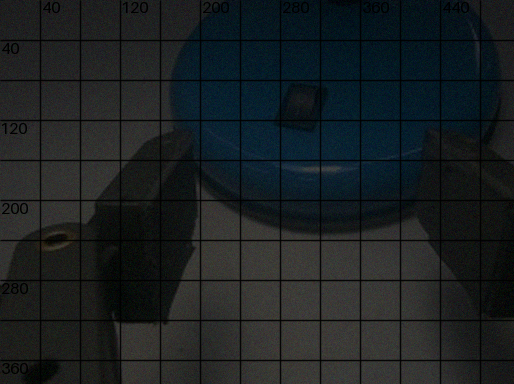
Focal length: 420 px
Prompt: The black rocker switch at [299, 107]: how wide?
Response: 0.014 metres

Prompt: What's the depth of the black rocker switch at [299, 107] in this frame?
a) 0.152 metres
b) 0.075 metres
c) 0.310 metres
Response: a)

